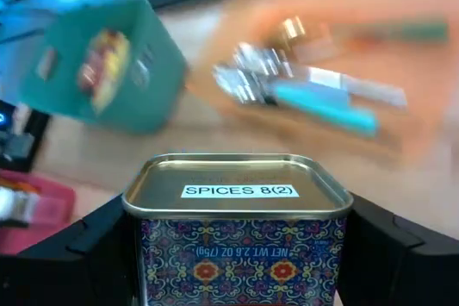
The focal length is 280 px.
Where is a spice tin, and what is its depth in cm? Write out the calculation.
Pixel: (240, 214)
Endpoints: (138, 230), (344, 230)
Apparent size = 344 - 138 = 206 px
Real size: about 5.4 cm
Depth = focal length * real size / apparent size = 280 * 5.4 / 206 = 7.3 cm
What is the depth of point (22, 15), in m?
3.425
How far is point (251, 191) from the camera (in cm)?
8.1
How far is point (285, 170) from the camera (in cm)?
9.7
